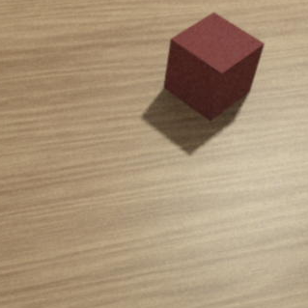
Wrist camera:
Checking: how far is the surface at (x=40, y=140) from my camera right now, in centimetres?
Around 38.6 cm.
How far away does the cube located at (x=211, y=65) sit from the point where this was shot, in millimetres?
Around 382 mm.
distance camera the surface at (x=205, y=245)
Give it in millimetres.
Around 347 mm.
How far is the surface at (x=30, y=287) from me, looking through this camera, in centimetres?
Around 31.9 cm.
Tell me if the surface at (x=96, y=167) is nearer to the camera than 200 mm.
No.
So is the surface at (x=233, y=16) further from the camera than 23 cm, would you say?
Yes.
